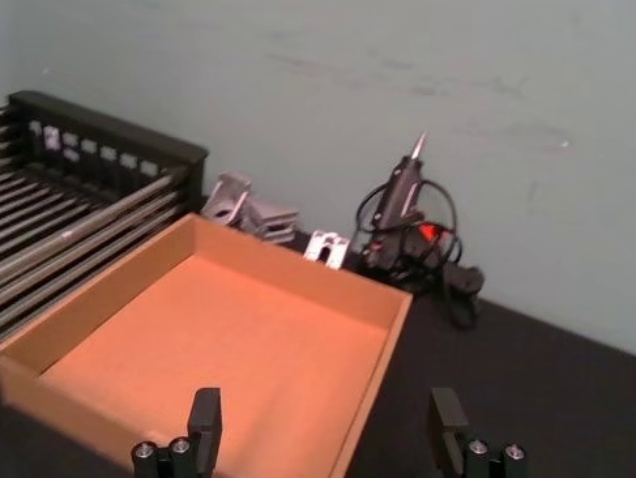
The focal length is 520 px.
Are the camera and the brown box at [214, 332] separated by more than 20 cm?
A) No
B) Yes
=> B
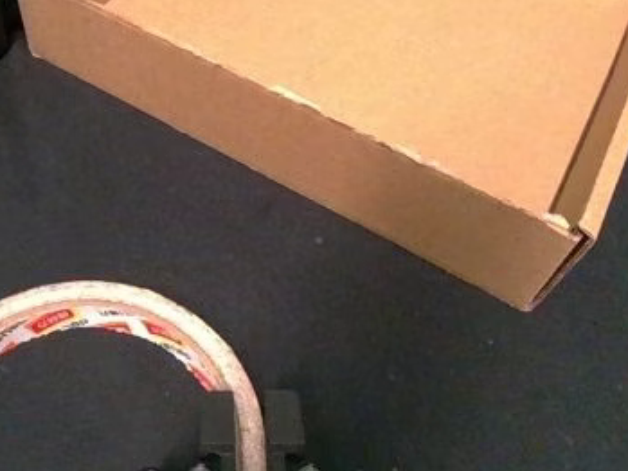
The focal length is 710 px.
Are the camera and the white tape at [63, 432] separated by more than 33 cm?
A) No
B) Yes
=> A
